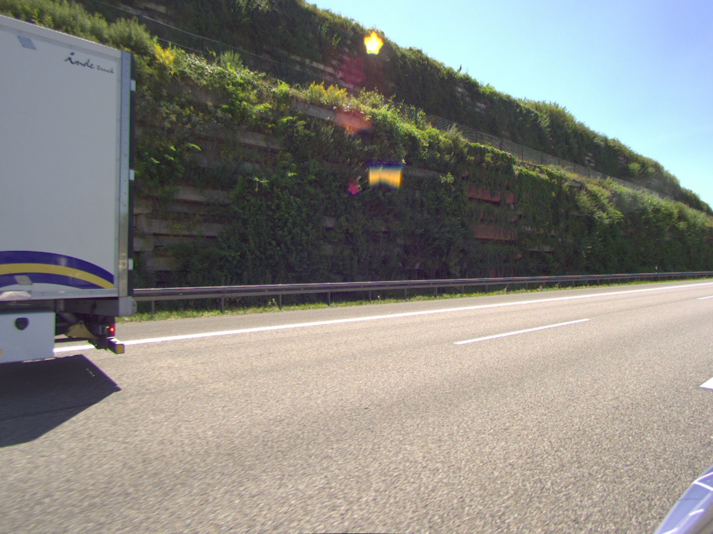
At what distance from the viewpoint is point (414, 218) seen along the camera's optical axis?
75.7ft

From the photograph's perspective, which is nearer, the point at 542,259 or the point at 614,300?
the point at 614,300

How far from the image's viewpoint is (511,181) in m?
30.5

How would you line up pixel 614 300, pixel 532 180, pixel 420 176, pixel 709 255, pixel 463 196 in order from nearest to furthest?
pixel 614 300
pixel 420 176
pixel 463 196
pixel 532 180
pixel 709 255

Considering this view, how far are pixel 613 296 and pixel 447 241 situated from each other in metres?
8.33

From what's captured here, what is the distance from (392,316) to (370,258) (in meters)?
8.74

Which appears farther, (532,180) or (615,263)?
(615,263)

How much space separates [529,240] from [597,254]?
11.2 metres

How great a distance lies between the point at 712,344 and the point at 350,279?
43.4 feet

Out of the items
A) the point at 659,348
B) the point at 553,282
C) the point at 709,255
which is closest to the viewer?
the point at 659,348

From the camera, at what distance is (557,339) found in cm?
850

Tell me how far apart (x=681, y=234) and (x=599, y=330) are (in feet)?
186

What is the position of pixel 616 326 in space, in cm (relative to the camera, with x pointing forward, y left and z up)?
(1021, -599, -132)

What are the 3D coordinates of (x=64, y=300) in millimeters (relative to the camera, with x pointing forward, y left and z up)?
(5425, 3590, -399)

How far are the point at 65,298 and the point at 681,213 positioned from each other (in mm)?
63999

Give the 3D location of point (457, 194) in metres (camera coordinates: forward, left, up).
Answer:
(25.68, -5.91, 4.07)

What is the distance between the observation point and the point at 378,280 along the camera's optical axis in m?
20.2

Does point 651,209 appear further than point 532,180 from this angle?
Yes

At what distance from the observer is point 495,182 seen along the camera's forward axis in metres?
29.0

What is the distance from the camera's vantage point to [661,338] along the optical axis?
28.5 ft

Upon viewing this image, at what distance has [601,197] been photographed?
39.5 meters

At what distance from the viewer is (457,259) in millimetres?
24884

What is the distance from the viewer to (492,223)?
28134 millimetres
